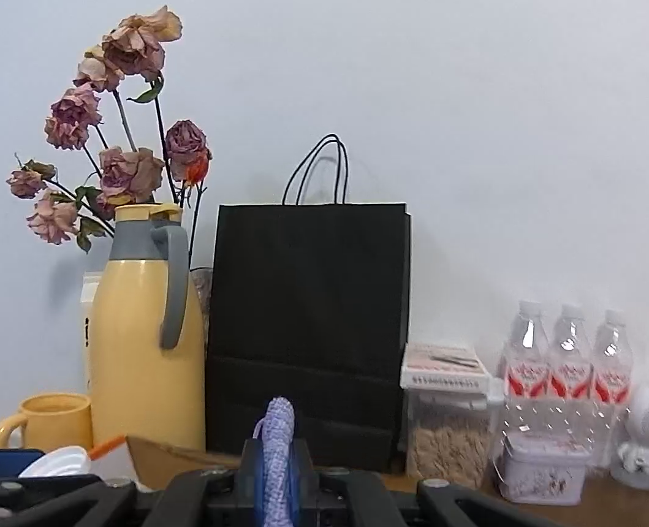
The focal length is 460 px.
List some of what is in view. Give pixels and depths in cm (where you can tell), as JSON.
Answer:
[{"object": "brown table", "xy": [641, 526], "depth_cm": 35.9}, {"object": "pouch", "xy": [277, 489]}, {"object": "white lid", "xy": [59, 461]}]

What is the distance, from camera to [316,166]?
0.668 meters

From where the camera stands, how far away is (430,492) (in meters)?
0.083

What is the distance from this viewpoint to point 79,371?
0.785 metres

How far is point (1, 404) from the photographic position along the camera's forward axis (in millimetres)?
859

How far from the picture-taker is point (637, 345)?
0.537m

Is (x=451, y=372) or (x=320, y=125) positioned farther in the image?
(x=320, y=125)

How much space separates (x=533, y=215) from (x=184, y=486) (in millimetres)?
609

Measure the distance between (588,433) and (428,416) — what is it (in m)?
0.241

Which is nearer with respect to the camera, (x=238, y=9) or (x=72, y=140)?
(x=72, y=140)

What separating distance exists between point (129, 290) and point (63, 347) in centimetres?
48.4

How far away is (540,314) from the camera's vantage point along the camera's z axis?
0.554m

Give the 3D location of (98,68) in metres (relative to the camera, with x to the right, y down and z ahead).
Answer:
(-0.290, -0.277, 0.523)

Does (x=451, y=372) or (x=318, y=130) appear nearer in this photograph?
(x=451, y=372)

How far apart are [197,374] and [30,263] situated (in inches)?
23.61

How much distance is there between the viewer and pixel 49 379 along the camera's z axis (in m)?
0.809

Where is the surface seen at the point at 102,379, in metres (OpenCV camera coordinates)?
(-0.246, 0.124, 0.452)

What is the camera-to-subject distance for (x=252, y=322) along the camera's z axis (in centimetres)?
57.5
